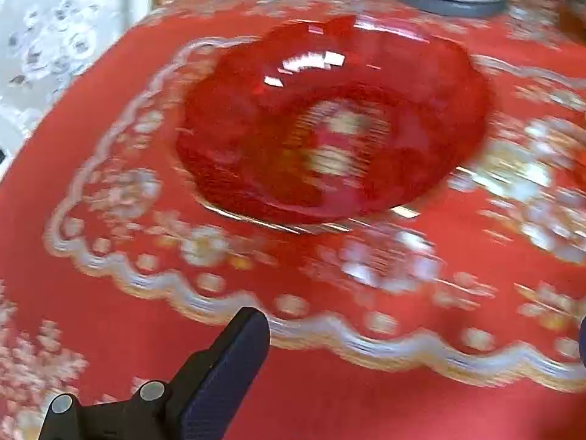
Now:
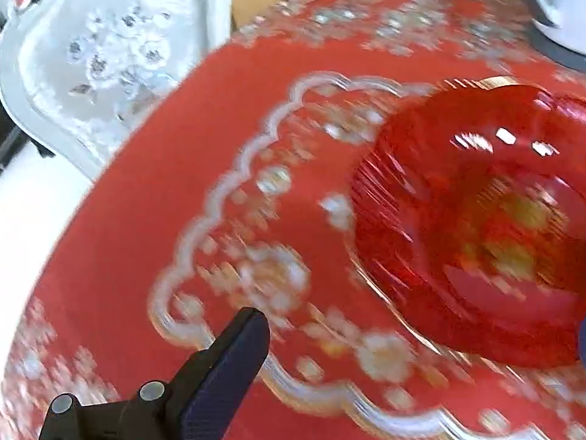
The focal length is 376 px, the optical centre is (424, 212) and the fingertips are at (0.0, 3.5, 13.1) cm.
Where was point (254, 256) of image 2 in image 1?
[124, 179]
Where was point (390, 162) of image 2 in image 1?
[217, 93]
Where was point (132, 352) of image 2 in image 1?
[30, 271]
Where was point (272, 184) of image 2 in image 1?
[147, 124]
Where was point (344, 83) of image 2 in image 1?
[221, 43]
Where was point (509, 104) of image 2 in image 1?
[331, 31]
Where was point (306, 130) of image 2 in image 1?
[182, 81]
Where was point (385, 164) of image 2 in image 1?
[212, 94]
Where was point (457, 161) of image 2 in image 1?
[283, 85]
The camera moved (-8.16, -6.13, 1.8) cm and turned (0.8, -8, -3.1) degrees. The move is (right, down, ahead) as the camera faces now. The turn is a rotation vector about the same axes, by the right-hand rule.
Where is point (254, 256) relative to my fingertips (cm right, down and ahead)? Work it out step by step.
Match in image 1: (124, 179)
Lens distortion: too large to triangulate
Depth by eye ≈ 22.6 cm
Right of the camera ≈ -11.0 cm
Down from the camera ≈ 2.8 cm
Offset = (right, down, depth) − fingertips = (-11.0, 2.8, 22.6) − (0.0, 3.5, 13.1) = (-11.0, -0.7, 9.5) cm
Would the fingertips close on that exact spot? no
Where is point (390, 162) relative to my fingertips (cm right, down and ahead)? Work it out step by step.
Match in image 1: (217, 93)
Lens distortion: too large to triangulate
Depth by eye ≈ 22.1 cm
Right of the camera = (x − centre x) × depth ÷ focal length = (390 − 424) × 22.1 ÷ 376 = -2.0 cm
Down from the camera = (y − centre y) × depth ÷ focal length = (162 − 212) × 22.1 ÷ 376 = -2.9 cm
Offset = (right, down, depth) − fingertips = (-2.0, -2.9, 22.1) − (0.0, 3.5, 13.1) = (-2.0, -6.4, 9.0) cm
Would the fingertips close on that exact spot? no
